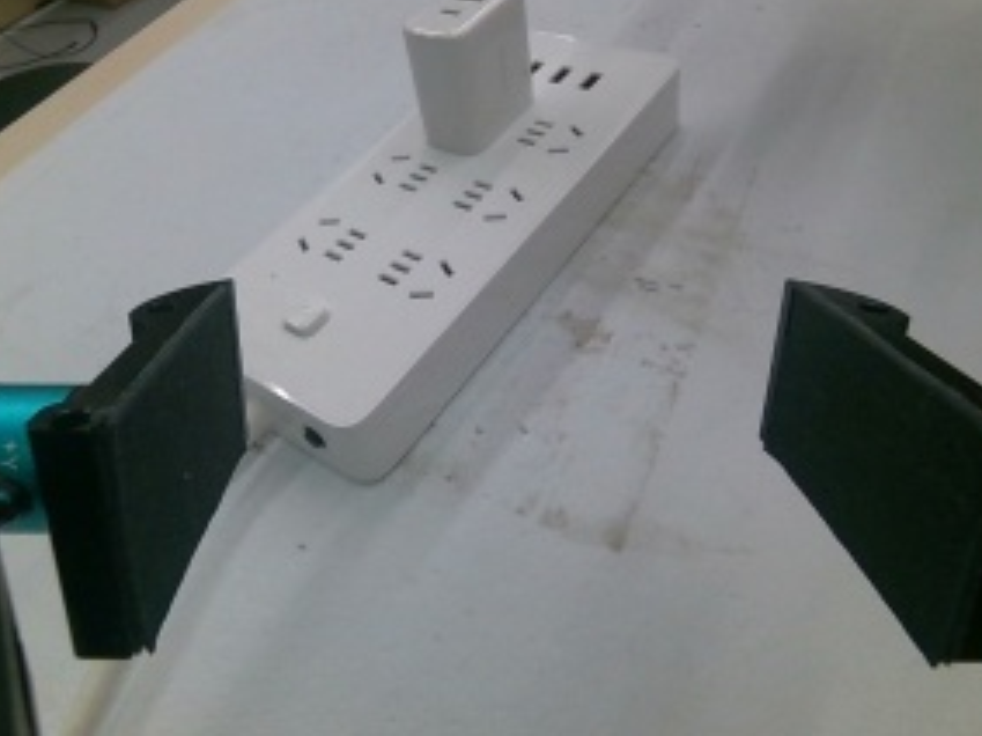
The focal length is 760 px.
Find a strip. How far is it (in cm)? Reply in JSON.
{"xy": [466, 269], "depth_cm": 24.6}
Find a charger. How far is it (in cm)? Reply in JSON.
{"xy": [470, 64], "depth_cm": 26.9}
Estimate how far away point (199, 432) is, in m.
0.092
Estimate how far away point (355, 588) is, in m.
0.207
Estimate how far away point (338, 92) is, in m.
0.404
